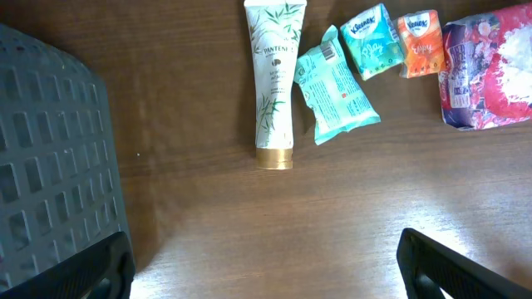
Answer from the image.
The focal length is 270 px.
(1) Which direction, right or left, do you sweep the orange pack to get it farther from the gripper, as the camera sees it?
1) left
2) right
Solution: 2) right
(2) Should someone behind the camera, looking the same way, grab the orange pack with their right or left hand to avoid reaching across their body?
1) right
2) left
Solution: 1) right
